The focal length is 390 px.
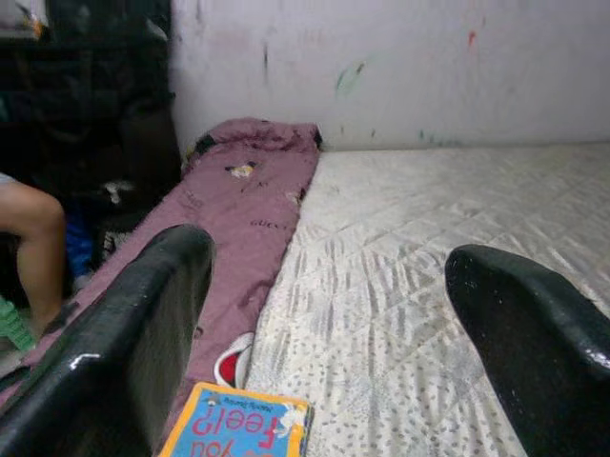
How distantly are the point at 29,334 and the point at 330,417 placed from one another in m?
1.11

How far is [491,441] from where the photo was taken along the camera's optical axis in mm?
460

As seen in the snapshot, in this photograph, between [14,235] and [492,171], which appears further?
[492,171]

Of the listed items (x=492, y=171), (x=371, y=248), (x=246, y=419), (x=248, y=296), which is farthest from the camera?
(x=492, y=171)

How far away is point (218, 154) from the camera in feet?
4.66

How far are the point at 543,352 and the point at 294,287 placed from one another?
0.70 m

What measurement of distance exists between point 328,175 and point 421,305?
68.2 centimetres

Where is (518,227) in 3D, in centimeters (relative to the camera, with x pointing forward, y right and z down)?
(90.3, 50.0, -0.3)

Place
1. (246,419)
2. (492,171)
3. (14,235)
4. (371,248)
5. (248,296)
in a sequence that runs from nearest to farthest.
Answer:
1. (246,419)
2. (248,296)
3. (371,248)
4. (14,235)
5. (492,171)

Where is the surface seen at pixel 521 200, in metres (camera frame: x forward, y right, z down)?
(1.032, 0.580, -0.075)

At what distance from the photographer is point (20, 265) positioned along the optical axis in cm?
105.9

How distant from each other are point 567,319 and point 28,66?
1.38 meters

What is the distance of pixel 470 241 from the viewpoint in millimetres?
858

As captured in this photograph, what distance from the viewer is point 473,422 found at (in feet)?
1.58

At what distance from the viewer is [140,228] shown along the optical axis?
1.01 m

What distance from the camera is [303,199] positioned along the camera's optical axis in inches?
43.95

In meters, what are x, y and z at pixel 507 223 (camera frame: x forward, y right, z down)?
(0.924, 0.484, -0.012)

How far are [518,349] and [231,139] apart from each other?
146.4 centimetres

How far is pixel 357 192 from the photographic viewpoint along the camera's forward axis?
3.754 feet

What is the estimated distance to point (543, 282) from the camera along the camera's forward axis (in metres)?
0.07

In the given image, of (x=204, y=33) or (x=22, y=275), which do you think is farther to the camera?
(x=204, y=33)

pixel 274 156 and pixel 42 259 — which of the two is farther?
pixel 274 156

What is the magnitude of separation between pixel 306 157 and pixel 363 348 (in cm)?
87.5
